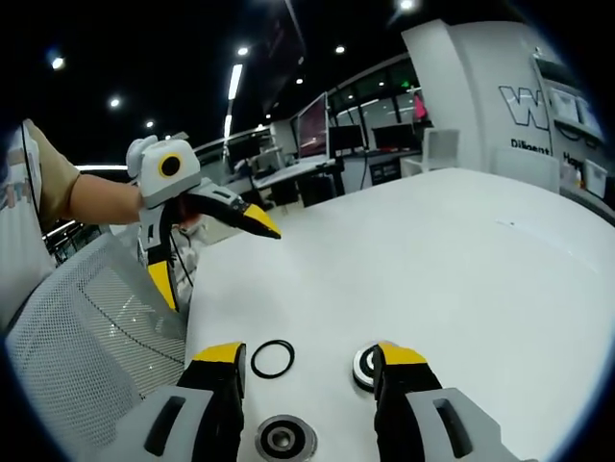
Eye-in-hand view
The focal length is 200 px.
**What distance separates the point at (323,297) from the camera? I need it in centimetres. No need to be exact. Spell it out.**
twenty-four centimetres

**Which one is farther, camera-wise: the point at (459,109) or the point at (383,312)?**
the point at (459,109)

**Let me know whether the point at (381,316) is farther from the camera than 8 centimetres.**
yep

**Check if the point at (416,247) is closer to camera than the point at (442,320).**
nope

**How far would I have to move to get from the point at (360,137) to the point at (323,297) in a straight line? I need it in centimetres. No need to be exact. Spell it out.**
two hundred seventy-nine centimetres

